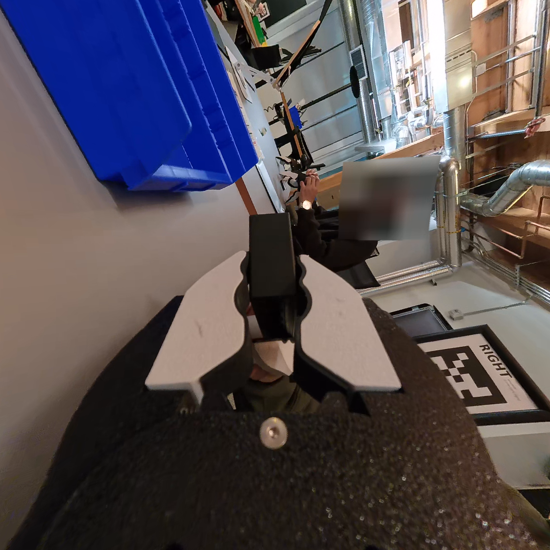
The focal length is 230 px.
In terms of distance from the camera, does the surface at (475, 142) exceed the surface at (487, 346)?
Yes
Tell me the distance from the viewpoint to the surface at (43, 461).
11.9 cm
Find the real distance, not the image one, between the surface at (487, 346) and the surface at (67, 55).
91.5 cm
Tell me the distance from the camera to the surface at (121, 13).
14.5 cm
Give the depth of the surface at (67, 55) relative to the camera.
16.5 cm
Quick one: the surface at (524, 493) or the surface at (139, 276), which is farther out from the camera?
The surface at (524, 493)
